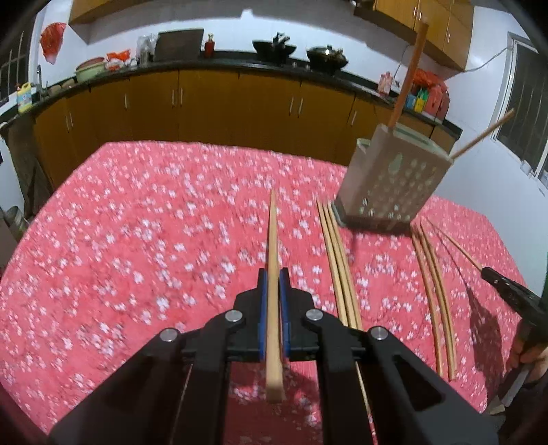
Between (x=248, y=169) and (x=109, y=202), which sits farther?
(x=248, y=169)

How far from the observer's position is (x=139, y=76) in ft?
2.91

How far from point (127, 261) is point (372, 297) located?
10.23 inches

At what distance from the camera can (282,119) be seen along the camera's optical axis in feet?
4.05

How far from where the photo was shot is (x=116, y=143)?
1.111ft

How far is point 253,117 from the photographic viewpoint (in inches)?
47.74

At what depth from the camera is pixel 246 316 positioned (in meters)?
0.08

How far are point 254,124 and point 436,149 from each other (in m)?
1.21

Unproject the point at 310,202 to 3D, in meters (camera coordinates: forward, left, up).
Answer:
(0.298, -0.054, 0.029)

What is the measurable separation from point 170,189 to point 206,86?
44.24 inches

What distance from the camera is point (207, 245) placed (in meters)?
0.21

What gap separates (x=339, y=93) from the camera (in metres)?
1.11

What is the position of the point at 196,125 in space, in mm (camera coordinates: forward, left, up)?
(1206, 501, 640)

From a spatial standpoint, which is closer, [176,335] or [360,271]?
[176,335]

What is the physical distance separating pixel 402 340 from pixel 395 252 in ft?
0.42

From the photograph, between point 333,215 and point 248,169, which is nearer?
point 333,215

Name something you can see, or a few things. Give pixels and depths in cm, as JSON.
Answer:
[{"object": "red floral tablecloth", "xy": [137, 240], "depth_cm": 19.6}, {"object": "perforated holder", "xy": [390, 181], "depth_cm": 22.1}]

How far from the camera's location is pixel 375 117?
1.22 metres
